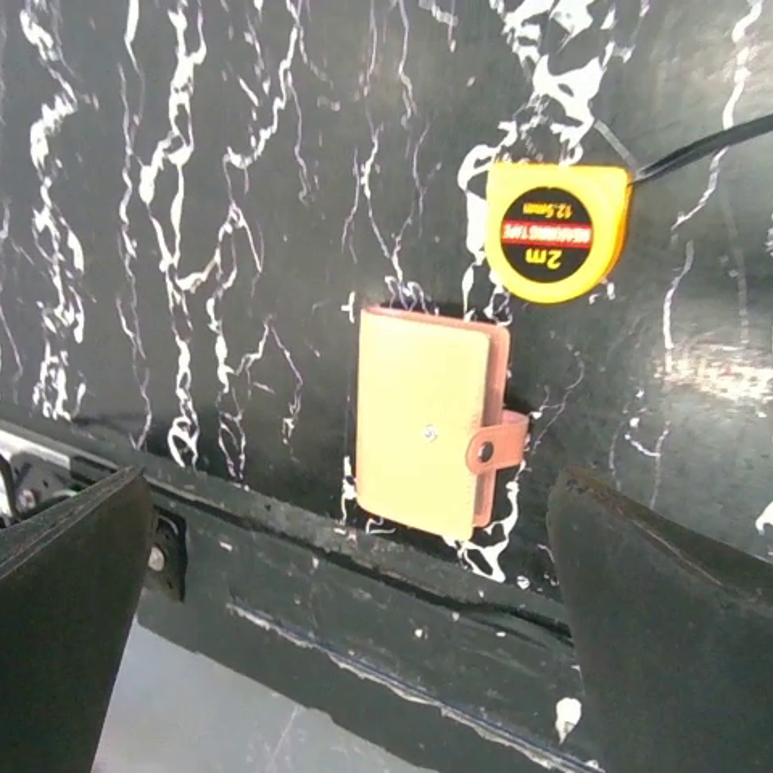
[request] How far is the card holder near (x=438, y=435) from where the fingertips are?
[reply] Approx. 18.9 cm.
